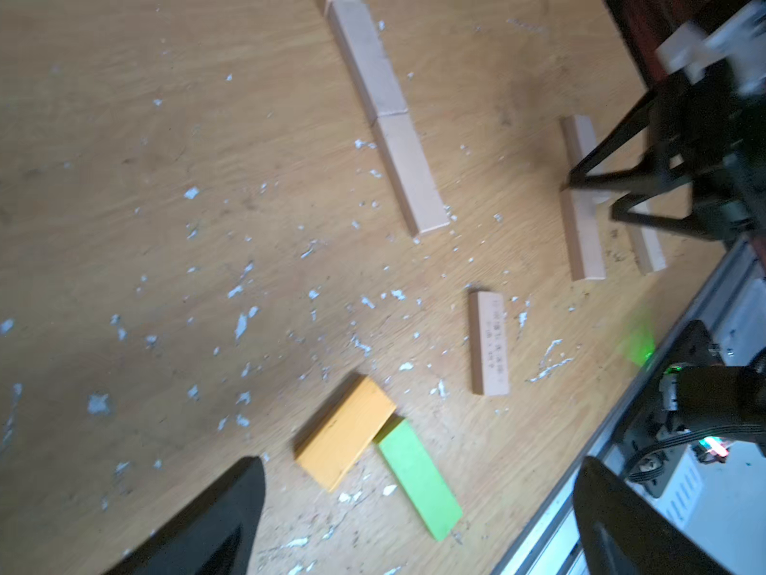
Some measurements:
gripper-frame vertical shift to the green block at (431, 496): down by 12 centimetres
the green block at (431, 496) L/R of the fingertips: right
approach-axis distance from fingertips to the yellow block at (332, 450): 7 centimetres
the yellow block at (332, 450) L-R distance from jaws: left by 5 centimetres
fingers to the green block at (431, 496) forward along the approach axis: 7 centimetres
